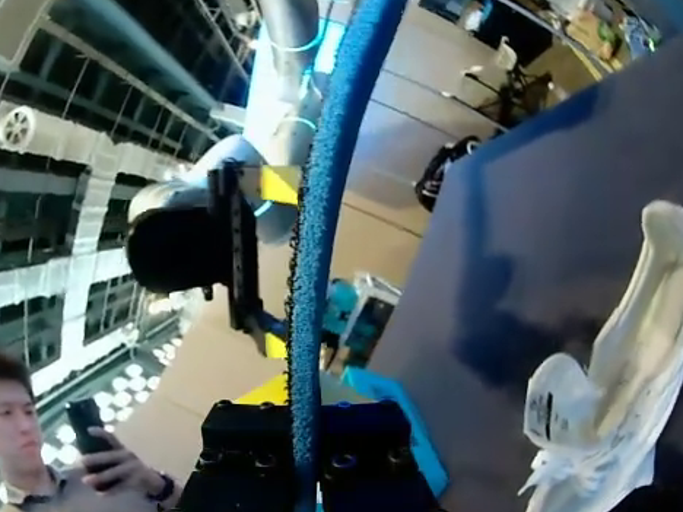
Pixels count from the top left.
Q: Taking 9 feet as the threshold, is point <207, 110> beyond it from the camera? Answer in JSON.
A: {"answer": true}
Q: In three-dimensional space, how far apart are point <380, 212> and point <207, 110>, in feet? A rough figure will do. Answer in JSON.
A: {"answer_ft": 17}
Q: Find the distance between point <83, 188> and the camera. Use feet. A rough figure will do. Answer in JSON.
A: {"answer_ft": 11}
